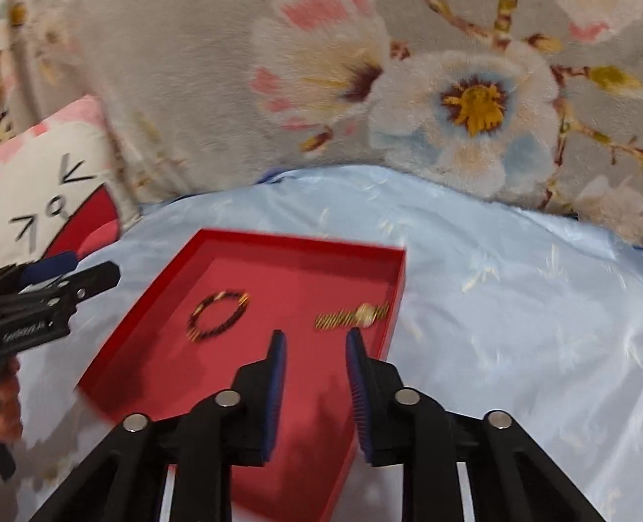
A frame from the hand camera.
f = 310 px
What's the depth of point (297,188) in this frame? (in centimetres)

39.7 cm

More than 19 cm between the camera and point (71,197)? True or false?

True

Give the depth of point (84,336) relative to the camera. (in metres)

0.310 m

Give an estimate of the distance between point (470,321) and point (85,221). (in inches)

23.4 in

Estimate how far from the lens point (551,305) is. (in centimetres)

22.9 cm

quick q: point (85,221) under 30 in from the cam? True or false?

True

